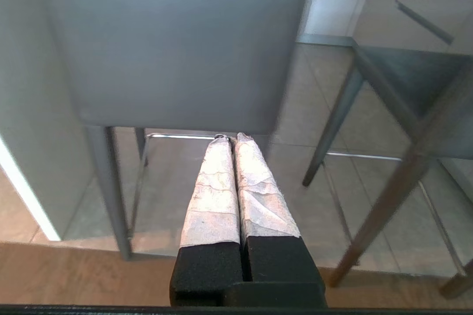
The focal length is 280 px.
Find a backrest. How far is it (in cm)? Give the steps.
Position in the image: (176, 62)
Edges: (68, 67), (288, 67)
Span in pixels = 288 - 68 = 220 px
Real span: about 33.5 cm
Distance = focal length * real span / span in pixels = 280 * 33.5 / 220 = 42.6 cm
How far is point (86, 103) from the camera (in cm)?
47.7
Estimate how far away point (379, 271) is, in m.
0.89
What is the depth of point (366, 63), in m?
0.71
